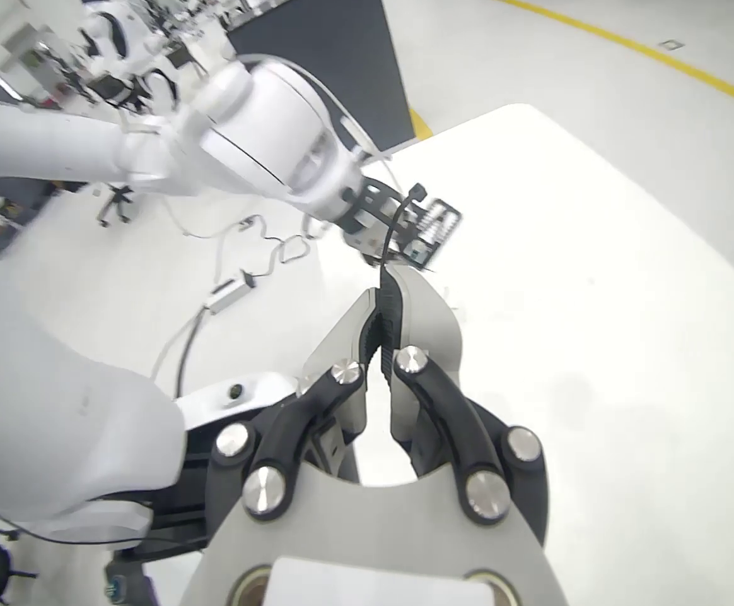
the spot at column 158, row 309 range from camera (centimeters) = 189
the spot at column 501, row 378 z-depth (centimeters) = 42
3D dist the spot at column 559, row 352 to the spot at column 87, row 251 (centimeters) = 366
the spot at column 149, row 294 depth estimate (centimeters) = 200
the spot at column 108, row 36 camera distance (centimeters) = 151
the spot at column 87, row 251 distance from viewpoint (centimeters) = 268
